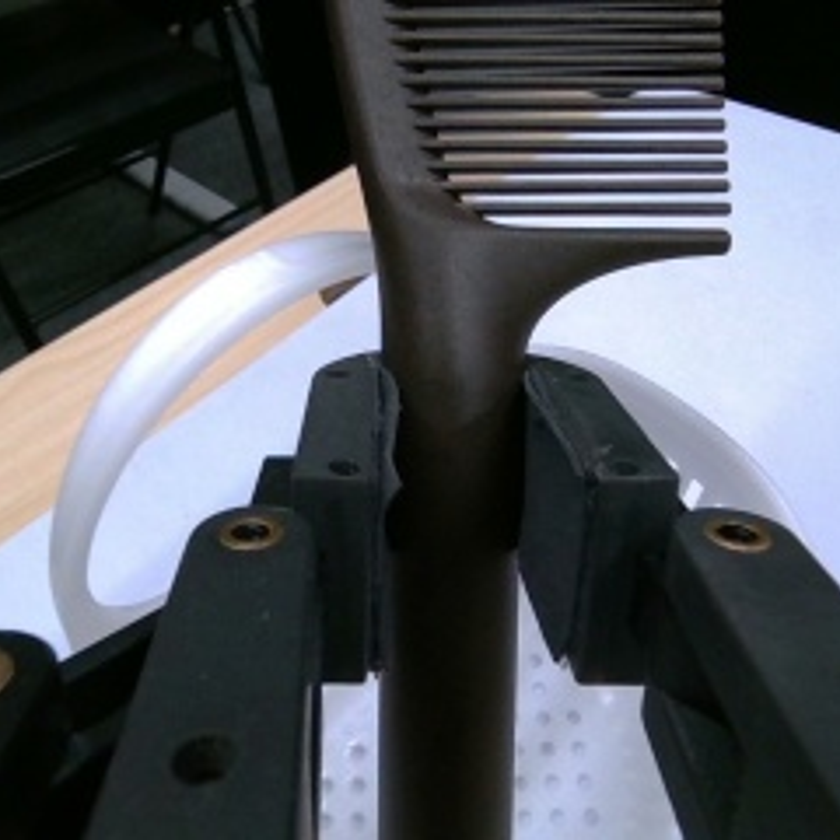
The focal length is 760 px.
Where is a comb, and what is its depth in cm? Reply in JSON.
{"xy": [537, 127], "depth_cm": 10.3}
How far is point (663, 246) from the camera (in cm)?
10.2
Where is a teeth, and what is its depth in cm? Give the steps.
Location: (561, 89)
Edge pixels: (416, 115), (720, 110)
Apparent size = √((720 - 416)² + (115 - 110)²) = 304 px
Real size ≈ 4.2 cm
Depth = focal length × real size / apparent size = 760 × 4.2 / 304 = 10.5 cm
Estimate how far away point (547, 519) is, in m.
0.092
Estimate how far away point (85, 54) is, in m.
1.030
